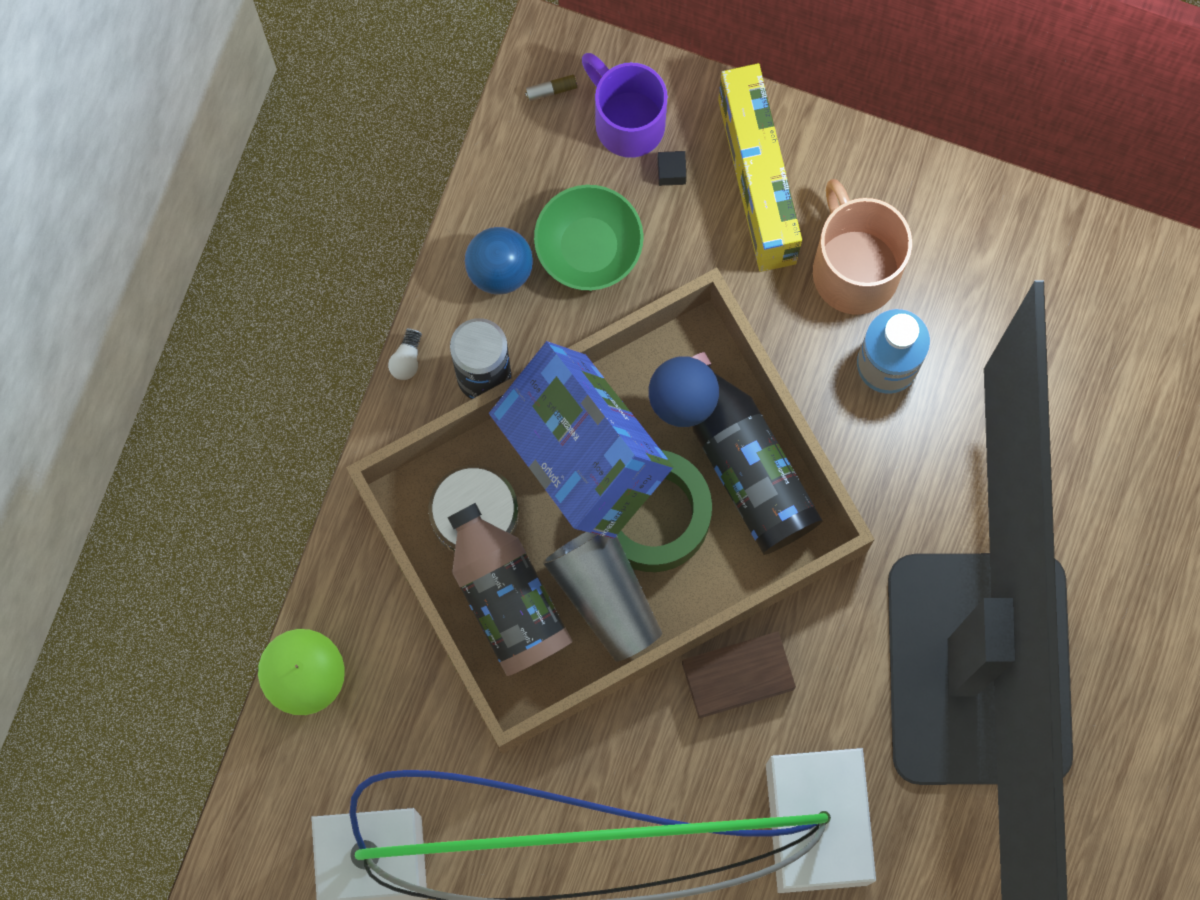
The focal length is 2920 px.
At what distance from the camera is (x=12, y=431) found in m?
2.947

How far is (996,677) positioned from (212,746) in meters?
1.117

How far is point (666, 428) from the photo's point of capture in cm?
282.3

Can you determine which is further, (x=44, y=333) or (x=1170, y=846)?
(x=44, y=333)

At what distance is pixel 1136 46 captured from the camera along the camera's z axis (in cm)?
280.0

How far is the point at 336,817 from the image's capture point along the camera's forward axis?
103.82 inches

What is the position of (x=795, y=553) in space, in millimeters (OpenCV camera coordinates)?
(187, 99, 2799)

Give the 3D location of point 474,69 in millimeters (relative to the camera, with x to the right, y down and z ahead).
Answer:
(-152, -461, 3537)

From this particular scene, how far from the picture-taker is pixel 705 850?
9.013 ft

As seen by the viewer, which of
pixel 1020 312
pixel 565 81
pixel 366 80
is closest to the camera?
pixel 1020 312

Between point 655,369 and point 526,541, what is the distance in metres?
0.210

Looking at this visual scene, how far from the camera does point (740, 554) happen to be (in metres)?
2.799

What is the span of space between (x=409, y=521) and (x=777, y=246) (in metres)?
0.440

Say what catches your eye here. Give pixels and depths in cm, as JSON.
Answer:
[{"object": "bulb", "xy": [406, 356], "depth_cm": 281.2}]

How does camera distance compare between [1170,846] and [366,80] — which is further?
[366,80]

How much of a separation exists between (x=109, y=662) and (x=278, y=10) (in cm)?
81.7

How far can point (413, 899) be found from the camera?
271.9cm

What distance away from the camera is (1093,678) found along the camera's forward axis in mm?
2778
